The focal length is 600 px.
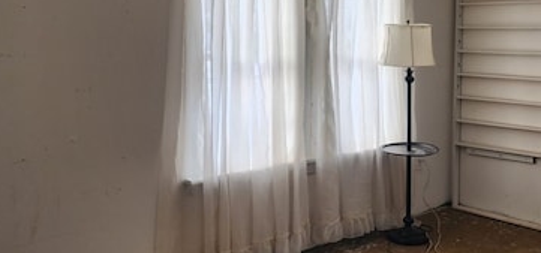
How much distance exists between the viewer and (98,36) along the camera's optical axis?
2.99 meters

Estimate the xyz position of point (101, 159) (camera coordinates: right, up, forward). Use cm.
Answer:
(-83, -16, 308)

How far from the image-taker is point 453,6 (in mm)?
4615

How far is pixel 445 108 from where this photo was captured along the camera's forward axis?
472cm

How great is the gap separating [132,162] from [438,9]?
264 cm

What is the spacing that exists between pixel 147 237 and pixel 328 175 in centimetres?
121

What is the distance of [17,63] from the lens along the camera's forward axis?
2.78 metres

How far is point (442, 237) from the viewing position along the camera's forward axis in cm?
413

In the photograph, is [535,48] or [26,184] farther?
[535,48]

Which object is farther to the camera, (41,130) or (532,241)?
(532,241)

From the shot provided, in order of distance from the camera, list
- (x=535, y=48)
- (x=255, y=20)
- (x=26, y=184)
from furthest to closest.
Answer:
(x=535, y=48)
(x=255, y=20)
(x=26, y=184)

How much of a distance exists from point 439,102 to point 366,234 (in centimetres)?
124

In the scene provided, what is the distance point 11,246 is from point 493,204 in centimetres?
335

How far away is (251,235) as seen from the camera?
354 centimetres

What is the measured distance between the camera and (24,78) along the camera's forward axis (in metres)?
2.80

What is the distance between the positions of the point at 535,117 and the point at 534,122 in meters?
0.04

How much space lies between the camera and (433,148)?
13.1 feet

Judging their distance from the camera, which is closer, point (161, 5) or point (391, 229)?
point (161, 5)

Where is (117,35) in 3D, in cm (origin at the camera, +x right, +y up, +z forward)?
(-75, 45, 305)

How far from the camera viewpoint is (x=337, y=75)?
3.87 m

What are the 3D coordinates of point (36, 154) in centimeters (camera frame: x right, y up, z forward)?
(-106, -13, 288)

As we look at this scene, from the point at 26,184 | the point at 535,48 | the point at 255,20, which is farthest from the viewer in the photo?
the point at 535,48

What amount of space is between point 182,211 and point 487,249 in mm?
1993
